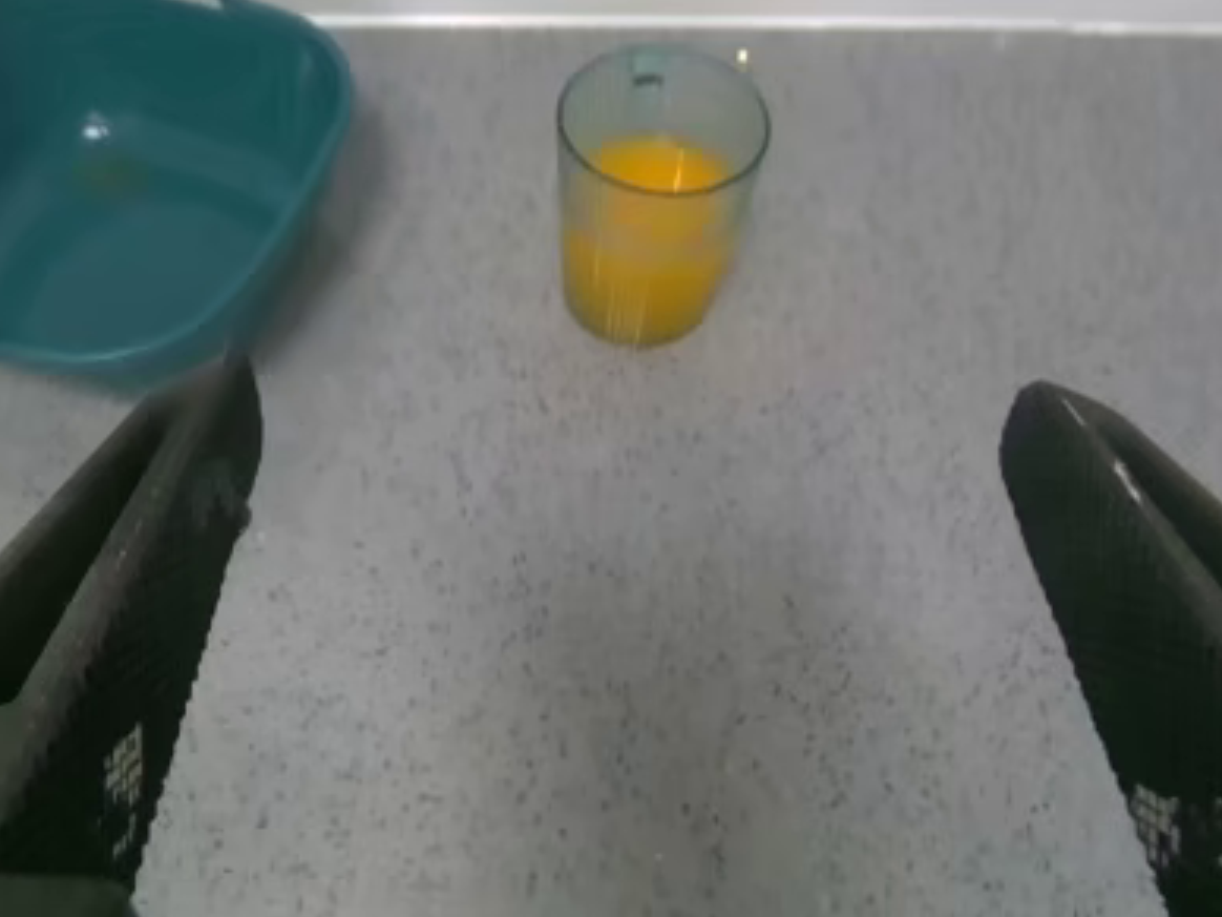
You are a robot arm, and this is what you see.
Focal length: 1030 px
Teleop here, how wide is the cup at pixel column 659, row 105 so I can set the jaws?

7.4 cm.

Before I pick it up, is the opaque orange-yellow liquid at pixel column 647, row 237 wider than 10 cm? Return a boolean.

False

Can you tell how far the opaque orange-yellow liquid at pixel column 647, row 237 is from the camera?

40.6 cm.

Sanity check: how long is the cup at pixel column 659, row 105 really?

12.6 cm.

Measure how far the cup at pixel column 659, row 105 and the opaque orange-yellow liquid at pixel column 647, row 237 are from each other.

6.6 cm.

